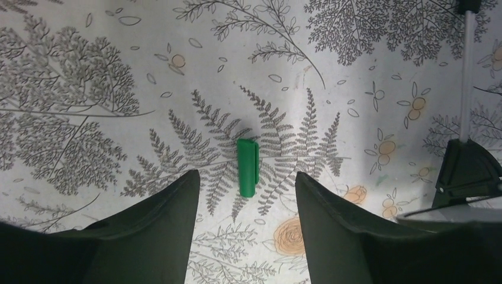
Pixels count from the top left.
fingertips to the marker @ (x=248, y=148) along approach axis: 2.2 centimeters
